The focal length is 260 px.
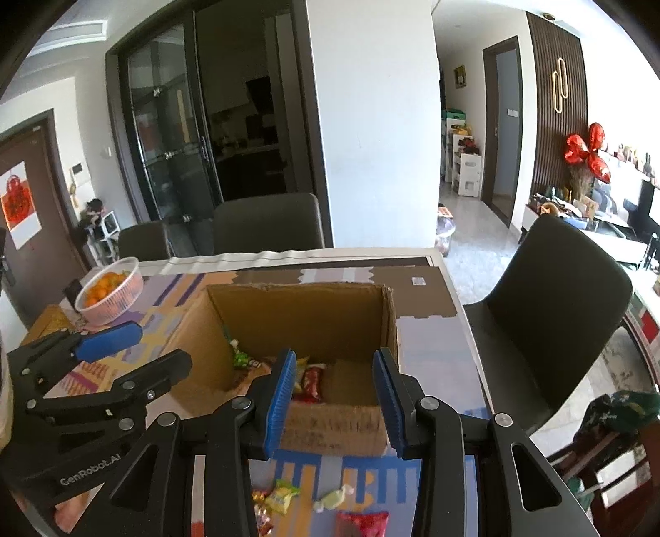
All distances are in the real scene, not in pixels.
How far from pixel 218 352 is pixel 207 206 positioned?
1.577m

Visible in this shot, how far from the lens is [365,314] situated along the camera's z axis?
0.961 feet

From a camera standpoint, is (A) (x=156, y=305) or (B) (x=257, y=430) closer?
(B) (x=257, y=430)

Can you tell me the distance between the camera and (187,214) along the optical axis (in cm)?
167.7

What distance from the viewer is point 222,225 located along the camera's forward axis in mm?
782

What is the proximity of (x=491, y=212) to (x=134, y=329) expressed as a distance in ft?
10.839

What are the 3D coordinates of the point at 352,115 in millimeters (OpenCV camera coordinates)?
(102, -740, 1083)

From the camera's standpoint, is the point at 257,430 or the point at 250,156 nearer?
the point at 257,430

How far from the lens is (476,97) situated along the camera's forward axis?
2433 mm

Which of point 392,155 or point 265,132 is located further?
point 265,132

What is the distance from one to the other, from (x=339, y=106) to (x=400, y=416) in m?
1.294

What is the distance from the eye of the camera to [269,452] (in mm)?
60

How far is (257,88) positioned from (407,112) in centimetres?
271.0

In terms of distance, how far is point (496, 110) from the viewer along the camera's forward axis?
2231 mm

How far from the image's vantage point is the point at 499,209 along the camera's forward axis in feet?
8.588

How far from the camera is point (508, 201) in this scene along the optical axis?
8.791 ft

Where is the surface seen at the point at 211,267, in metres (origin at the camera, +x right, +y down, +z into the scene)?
(-0.326, -0.007, 0.653)
